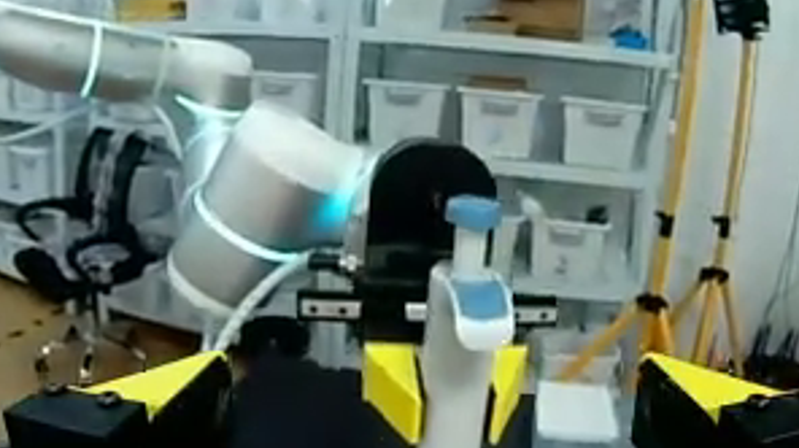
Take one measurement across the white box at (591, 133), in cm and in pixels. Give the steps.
True size ≈ 25.7 cm
Edges: (564, 130), (637, 138)
Size in pixels = √((637 - 564)² + (138 - 130)²) = 73 px
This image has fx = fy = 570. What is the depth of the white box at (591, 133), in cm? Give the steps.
Distance = focal length × true size / size in pixels = 570 × 25.7 / 73 = 200.7 cm
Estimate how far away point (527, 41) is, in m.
1.876
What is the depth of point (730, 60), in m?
2.230
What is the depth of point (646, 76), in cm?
226.2
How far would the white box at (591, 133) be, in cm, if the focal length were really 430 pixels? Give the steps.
Distance = focal length × true size / size in pixels = 430 × 25.7 / 73 = 151.4 cm
